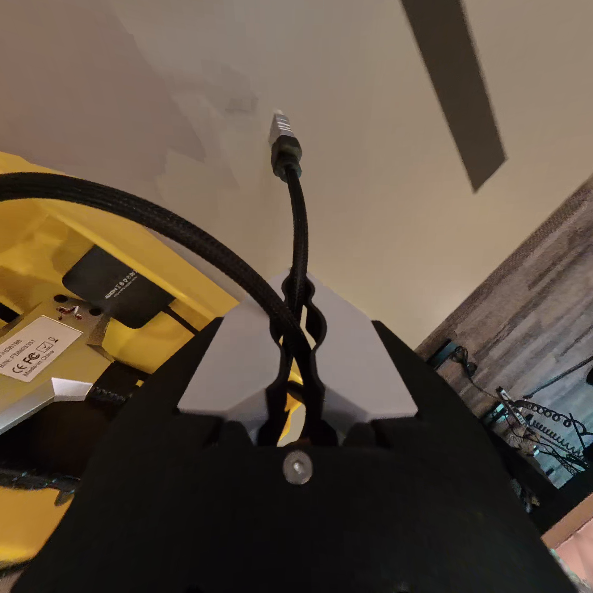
[INFO] measured depth of the dark strip at pixel 455,90: 22.3 cm
[INFO] range the dark strip at pixel 455,90 to the flat black box at pixel 112,288: 32.7 cm
[INFO] the flat black box at pixel 112,288 compared to pixel 491,238, nearer: The flat black box at pixel 112,288
[INFO] distance camera to the white label at pixel 38,356: 13.2 cm
[INFO] camera range to pixel 210,176: 19.2 cm
[INFO] pixel 440,286 distance to camera: 31.3 cm
